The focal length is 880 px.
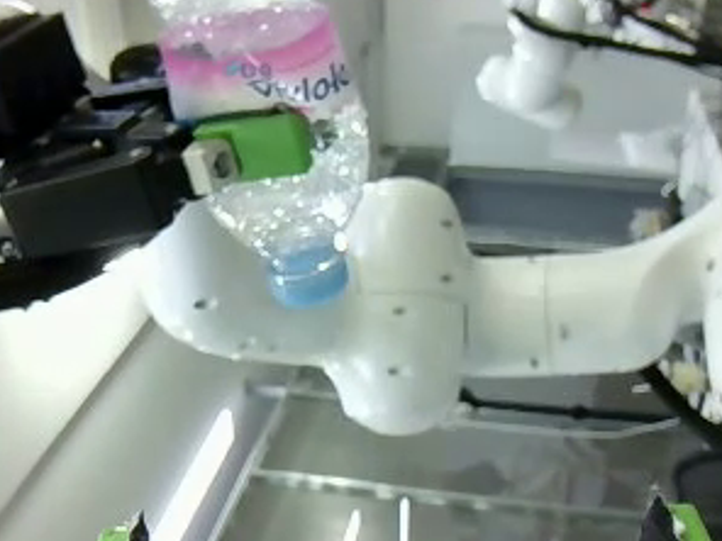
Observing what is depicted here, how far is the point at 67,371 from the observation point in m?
2.420

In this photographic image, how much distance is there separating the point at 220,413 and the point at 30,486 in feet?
4.211

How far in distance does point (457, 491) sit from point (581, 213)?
225.3cm

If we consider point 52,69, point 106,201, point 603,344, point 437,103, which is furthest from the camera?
point 437,103

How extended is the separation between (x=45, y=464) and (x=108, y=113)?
7.299 ft

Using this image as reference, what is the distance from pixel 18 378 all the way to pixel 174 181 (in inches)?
82.29

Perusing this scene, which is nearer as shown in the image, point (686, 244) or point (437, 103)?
point (686, 244)

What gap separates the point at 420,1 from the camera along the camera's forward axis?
18.272 feet

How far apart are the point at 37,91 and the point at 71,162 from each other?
6.0cm

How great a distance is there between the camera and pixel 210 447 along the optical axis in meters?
3.452

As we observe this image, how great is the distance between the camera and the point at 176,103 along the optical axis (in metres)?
0.303

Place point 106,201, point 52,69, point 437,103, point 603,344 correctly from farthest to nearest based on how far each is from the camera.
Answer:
point 437,103 → point 603,344 → point 52,69 → point 106,201

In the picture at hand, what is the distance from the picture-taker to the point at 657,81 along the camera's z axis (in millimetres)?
2858

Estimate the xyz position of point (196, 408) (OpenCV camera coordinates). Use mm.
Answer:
(-621, 520, 3320)

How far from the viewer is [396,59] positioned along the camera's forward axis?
228.10 inches

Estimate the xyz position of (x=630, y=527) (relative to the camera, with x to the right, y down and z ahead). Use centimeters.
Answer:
(120.2, 113.1, 374.1)

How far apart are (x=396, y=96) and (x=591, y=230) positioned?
1.584 meters

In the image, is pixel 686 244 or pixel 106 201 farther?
pixel 686 244

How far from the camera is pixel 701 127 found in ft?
7.948

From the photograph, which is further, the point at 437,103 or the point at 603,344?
the point at 437,103

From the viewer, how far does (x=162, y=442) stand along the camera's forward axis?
3065 millimetres

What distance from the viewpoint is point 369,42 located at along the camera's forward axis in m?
5.585

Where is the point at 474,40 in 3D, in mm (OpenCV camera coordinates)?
(735, -1483, 5620)
